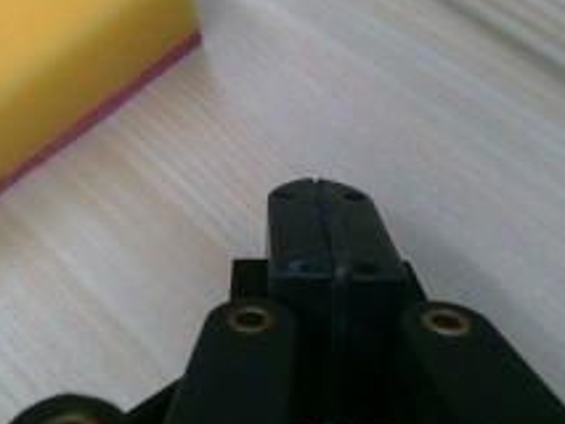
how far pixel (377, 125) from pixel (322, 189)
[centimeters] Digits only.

4.5

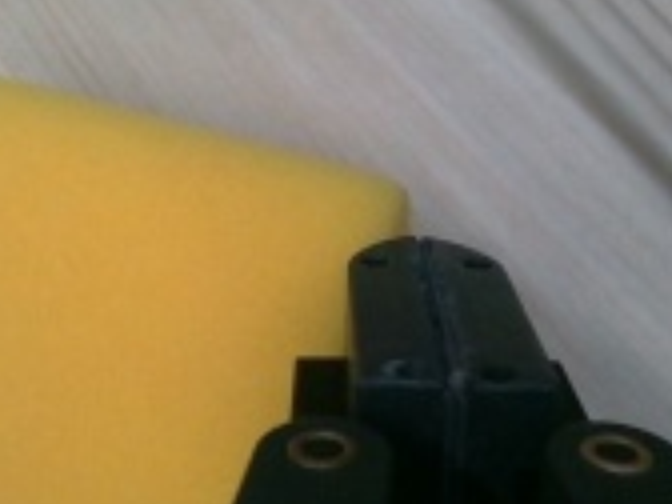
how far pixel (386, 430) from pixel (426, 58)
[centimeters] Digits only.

8.2

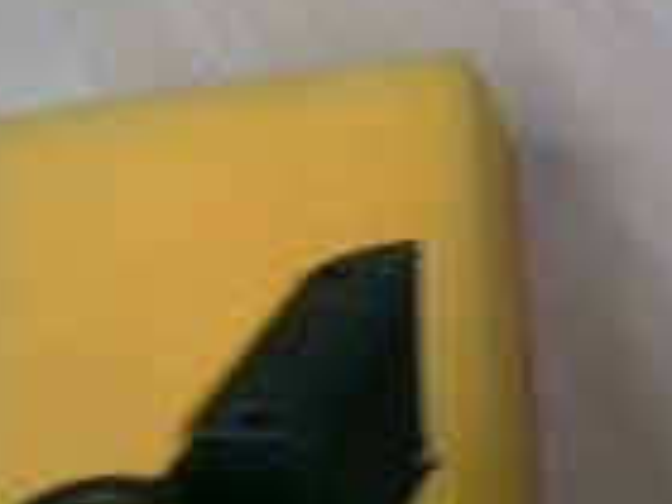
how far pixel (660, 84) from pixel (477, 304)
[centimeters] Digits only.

5.0

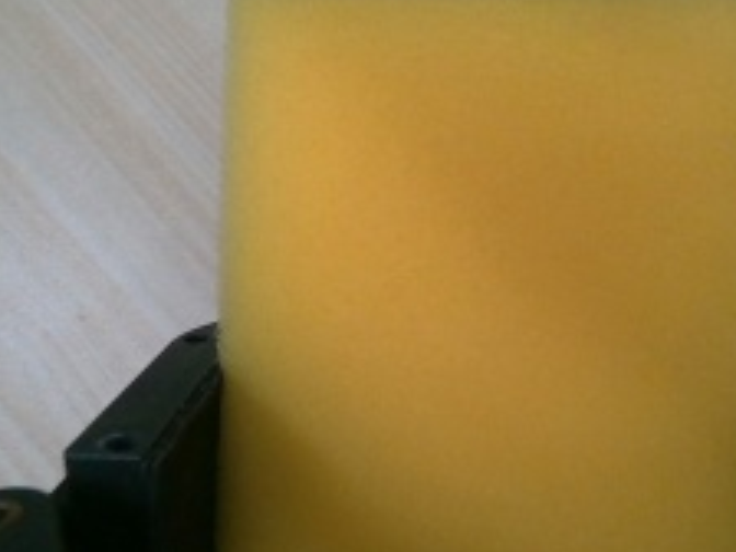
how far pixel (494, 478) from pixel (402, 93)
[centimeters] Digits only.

4.2

